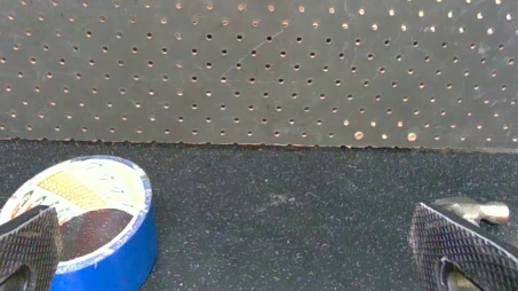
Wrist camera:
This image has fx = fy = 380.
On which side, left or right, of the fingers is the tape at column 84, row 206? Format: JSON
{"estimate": "left"}

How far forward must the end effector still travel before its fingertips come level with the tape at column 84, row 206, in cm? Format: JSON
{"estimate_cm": 13.1}

